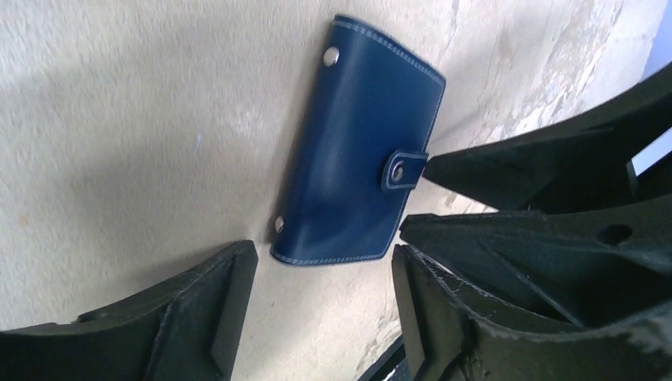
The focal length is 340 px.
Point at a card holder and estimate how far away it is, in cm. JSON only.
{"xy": [376, 94], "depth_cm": 14.7}
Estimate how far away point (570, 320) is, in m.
0.131
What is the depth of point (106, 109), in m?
0.100
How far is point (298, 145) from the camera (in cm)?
14.9
